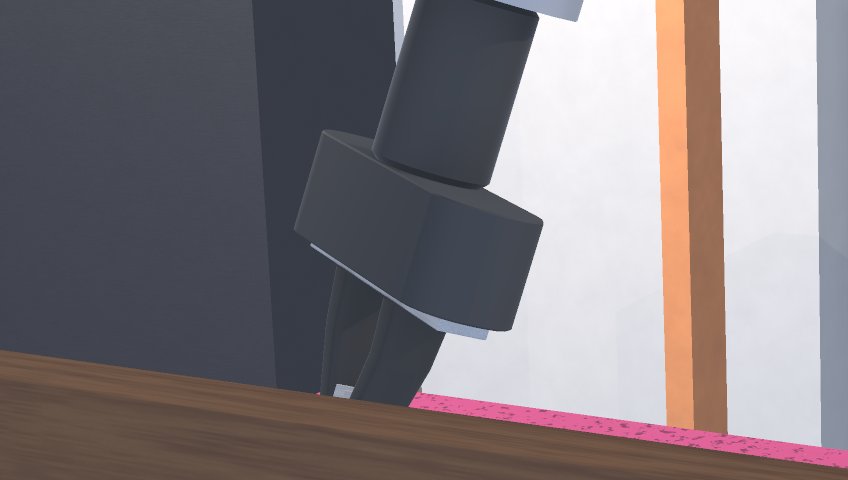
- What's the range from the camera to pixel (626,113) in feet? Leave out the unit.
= 13.4
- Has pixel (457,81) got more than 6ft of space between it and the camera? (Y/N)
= N
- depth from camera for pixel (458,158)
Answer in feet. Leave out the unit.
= 3.3
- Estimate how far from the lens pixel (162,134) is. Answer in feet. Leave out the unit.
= 13.1
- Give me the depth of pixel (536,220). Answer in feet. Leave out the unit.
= 3.2
